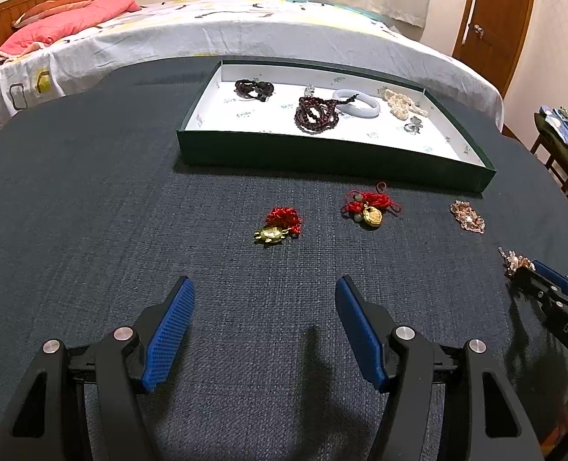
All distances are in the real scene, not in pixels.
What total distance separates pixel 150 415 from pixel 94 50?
30.89 inches

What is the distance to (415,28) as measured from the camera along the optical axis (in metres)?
1.399

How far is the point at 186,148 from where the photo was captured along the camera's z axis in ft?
0.654

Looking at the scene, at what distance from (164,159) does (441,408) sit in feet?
0.952

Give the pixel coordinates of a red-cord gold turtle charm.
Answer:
(278, 226)

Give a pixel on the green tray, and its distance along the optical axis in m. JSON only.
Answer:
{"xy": [308, 150], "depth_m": 0.206}

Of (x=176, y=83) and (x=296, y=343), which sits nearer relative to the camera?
(x=296, y=343)

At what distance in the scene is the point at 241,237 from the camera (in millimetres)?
176

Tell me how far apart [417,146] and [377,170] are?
0.356 ft

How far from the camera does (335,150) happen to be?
0.205 m

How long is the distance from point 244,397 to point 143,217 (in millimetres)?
140

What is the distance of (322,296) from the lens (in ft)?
0.515

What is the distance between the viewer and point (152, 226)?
17.3cm

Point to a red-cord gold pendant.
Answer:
[371, 209]

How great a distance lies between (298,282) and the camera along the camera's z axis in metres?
0.162

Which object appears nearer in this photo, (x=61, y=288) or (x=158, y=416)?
(x=158, y=416)

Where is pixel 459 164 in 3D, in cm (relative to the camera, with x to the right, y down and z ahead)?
(17.4, -6.1, 21.3)

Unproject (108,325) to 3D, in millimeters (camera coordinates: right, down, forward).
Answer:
(-102, 58, 125)

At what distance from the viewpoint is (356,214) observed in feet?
0.644

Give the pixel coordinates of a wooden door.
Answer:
(498, 2)

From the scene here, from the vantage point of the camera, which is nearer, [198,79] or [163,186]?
[163,186]

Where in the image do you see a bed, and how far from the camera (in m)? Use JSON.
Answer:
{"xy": [222, 28], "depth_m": 0.455}
